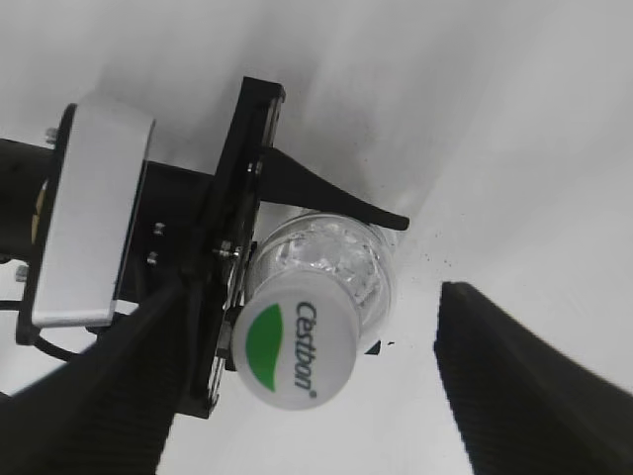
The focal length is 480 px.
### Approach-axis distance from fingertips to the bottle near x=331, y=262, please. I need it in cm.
6.7 cm

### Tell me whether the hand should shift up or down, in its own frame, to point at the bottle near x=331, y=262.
down

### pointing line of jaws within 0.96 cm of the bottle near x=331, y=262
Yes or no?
no

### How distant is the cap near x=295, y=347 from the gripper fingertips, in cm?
1.0 cm

